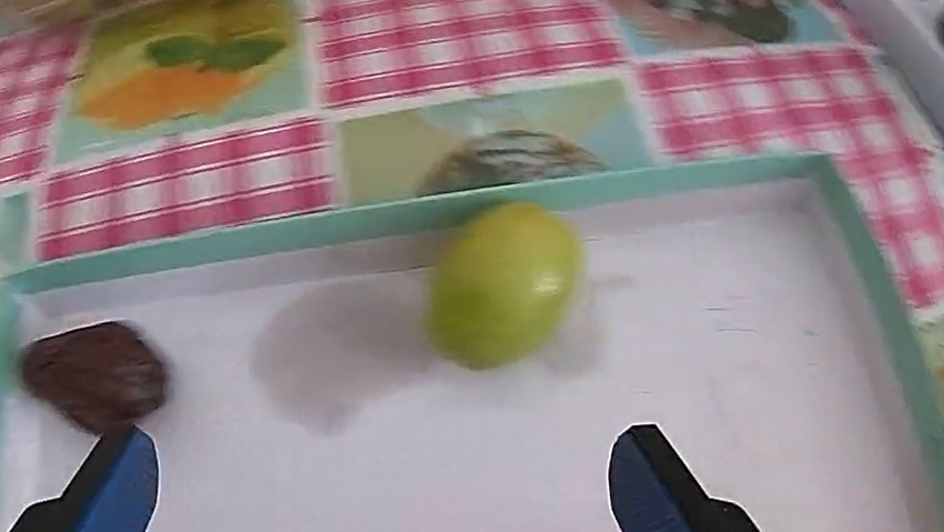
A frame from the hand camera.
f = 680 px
Operator: To touch the white power strip and then the green fruit near 505,284, should the gripper travel to the right or left? Format: JSON
Robot: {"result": "left"}
Operator: Suppose the white power strip and the green fruit near 505,284 trade spots. Would the white power strip then be the one farther right in the image? Format: JSON
Robot: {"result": "no"}
Operator: In OpenGL-style texture coordinates with v = 0 at the bottom of the image, which has the smaller v, the white power strip or the green fruit near 505,284? Format: JSON
Robot: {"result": "the green fruit"}
